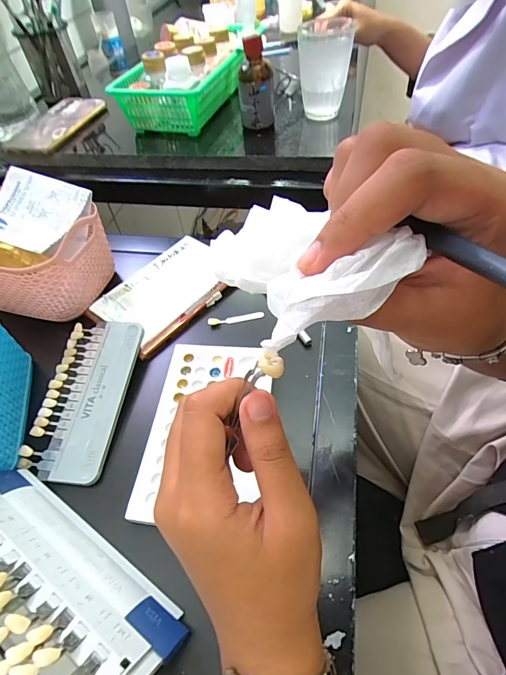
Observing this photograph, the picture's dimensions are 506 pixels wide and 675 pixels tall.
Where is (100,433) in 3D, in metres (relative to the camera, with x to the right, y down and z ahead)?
(-0.123, 0.077, 0.301)

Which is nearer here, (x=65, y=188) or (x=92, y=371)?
(x=92, y=371)

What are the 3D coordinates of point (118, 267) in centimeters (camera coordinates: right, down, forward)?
(-16.2, -8.5, 44.8)

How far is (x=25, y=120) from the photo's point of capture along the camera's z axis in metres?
0.573

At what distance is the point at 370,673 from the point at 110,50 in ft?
3.349

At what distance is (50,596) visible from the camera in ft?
0.673

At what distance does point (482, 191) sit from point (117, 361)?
30.3cm

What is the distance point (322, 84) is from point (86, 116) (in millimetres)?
334

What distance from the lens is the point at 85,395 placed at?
31.9cm

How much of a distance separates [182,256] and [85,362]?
160 mm

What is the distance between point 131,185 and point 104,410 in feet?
0.986

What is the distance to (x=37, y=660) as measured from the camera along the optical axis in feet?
0.562

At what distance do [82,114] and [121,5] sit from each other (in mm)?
449

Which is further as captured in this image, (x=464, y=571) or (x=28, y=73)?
(x=28, y=73)

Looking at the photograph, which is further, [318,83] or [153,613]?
[318,83]

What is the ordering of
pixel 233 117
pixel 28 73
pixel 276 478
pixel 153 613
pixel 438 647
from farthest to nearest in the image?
pixel 28 73
pixel 233 117
pixel 438 647
pixel 153 613
pixel 276 478

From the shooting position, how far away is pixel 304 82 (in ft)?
1.513

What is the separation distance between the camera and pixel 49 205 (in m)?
0.380

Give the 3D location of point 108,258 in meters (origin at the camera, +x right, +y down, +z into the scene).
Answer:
(-0.156, -0.085, 0.402)

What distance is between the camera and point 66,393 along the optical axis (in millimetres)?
324

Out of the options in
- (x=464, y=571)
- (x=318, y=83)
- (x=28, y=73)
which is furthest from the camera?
(x=28, y=73)

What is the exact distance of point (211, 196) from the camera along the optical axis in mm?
454

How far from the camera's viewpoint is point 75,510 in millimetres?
271
